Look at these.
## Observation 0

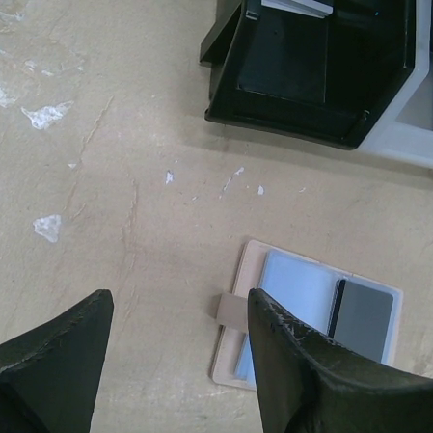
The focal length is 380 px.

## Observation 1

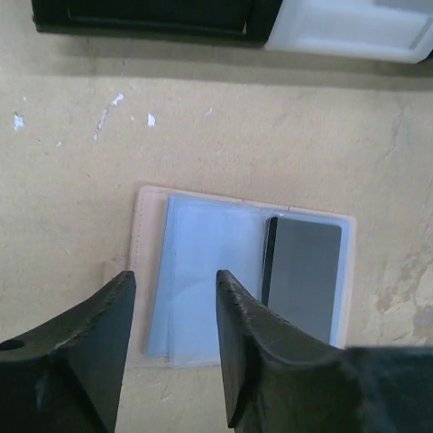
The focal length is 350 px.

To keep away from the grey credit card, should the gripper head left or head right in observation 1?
left
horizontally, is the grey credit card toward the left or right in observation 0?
right
